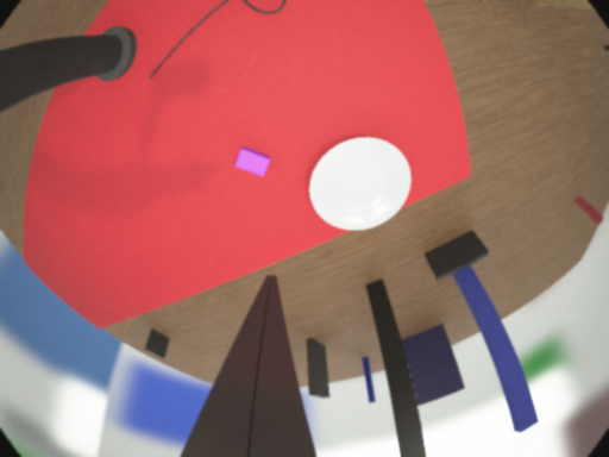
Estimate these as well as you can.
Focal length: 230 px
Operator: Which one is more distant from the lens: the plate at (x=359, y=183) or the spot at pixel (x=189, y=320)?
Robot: the spot at pixel (x=189, y=320)
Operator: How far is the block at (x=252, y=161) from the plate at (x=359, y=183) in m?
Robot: around 0.171 m
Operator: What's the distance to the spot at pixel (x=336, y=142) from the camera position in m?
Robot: around 0.312 m
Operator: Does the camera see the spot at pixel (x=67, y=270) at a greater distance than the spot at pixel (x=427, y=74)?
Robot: yep
